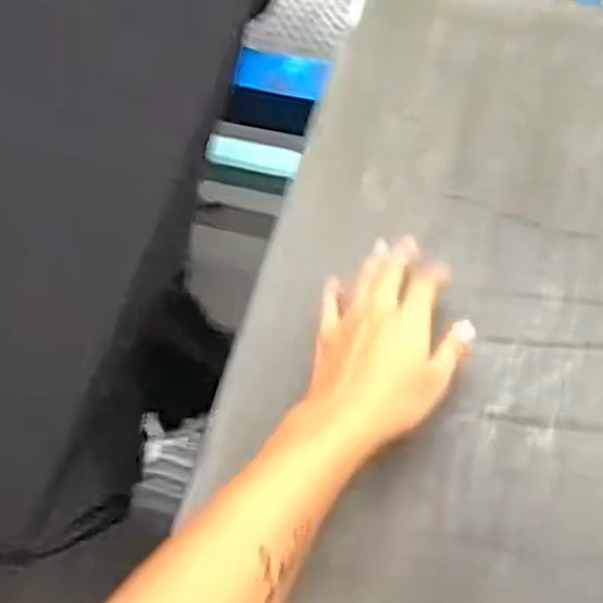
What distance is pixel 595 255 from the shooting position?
2.169 ft

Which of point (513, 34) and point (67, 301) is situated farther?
point (67, 301)

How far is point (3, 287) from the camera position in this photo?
3.427ft

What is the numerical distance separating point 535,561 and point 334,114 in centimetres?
40.7

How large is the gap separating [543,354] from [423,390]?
5.83 inches

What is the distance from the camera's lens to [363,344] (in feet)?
1.80

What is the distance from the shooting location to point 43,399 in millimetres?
1065

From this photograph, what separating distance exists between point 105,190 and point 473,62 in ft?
1.87

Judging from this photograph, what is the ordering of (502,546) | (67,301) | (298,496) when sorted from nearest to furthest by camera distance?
(298,496) < (502,546) < (67,301)

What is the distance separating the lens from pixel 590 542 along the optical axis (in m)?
0.58

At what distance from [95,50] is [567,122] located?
657mm

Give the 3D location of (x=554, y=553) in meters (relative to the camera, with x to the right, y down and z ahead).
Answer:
(0.182, 0.178, 0.582)

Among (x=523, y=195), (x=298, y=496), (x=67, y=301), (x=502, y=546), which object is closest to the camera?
(x=298, y=496)

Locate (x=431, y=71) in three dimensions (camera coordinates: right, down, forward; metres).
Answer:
(0.124, -0.217, 0.749)

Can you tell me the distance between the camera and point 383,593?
58.5 centimetres

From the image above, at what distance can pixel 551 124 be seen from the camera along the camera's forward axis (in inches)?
28.23

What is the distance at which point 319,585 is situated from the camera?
0.59 meters

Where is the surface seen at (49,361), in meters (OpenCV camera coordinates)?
(-0.307, 0.071, 1.072)

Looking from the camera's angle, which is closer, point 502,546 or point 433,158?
point 502,546

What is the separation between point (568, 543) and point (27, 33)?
0.87 m

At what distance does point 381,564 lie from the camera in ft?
1.94

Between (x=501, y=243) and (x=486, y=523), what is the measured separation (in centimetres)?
22.9
